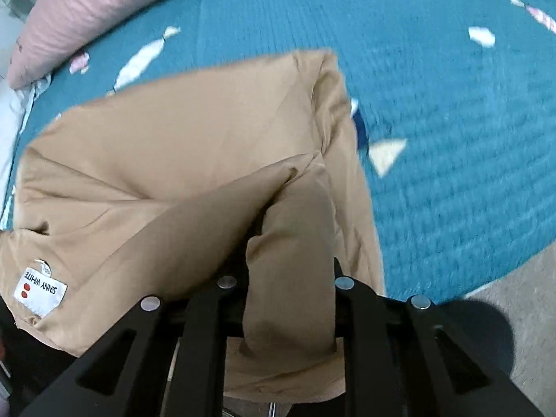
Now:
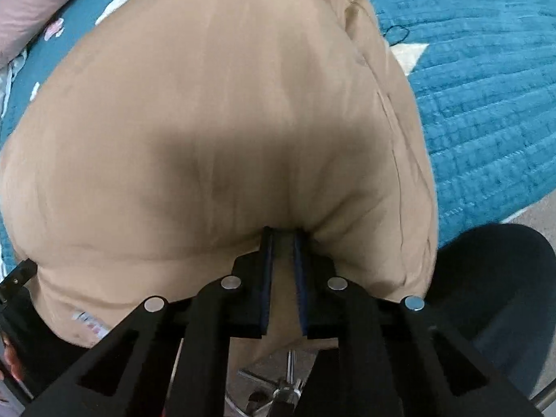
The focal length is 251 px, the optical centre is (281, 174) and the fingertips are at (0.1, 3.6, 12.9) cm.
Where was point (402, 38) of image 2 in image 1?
[384, 135]
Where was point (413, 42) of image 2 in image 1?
[393, 138]
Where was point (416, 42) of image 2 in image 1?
[396, 138]
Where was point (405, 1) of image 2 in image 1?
[393, 96]
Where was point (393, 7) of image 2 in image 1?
[381, 102]
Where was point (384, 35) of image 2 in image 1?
[365, 136]
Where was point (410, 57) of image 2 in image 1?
[388, 155]
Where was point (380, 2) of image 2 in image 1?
[370, 98]
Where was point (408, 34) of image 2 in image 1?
[390, 131]
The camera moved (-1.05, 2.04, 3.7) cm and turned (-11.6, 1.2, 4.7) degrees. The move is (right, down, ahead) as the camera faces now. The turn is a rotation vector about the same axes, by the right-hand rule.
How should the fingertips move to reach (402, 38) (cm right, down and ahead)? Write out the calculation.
Same point in image 1: (384, 135)
Lens distortion: too large to triangulate
Depth ≈ 13.8 cm
Right of the camera ≈ 8.3 cm
Down from the camera ≈ -9.3 cm
Offset = (right, down, depth) − fingertips = (8.3, -9.3, 13.8) − (0.1, 3.6, 12.9) = (8.2, -12.9, 0.9) cm
Between the fingers? no
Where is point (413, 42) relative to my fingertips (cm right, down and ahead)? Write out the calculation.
Same point in image 1: (393, 138)
Lens distortion: too large to triangulate
Depth ≈ 13.6 cm
Right of the camera ≈ 9.0 cm
Down from the camera ≈ -9.1 cm
Offset = (right, down, depth) − fingertips = (9.0, -9.1, 13.6) − (0.1, 3.6, 12.9) = (8.9, -12.7, 0.7) cm
Between the fingers? no
